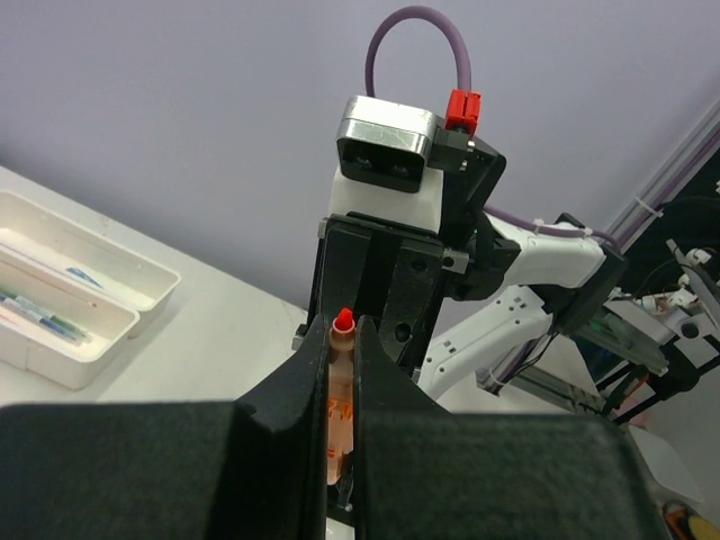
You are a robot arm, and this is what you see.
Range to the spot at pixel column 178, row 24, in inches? 24.8 inches
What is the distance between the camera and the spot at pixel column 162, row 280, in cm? 61.6 centimeters
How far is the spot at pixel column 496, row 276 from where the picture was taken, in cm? 34.4 centimeters
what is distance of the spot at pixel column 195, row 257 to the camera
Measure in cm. 80.5 centimeters
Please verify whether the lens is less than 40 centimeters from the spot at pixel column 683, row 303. no
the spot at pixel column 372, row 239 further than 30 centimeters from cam no
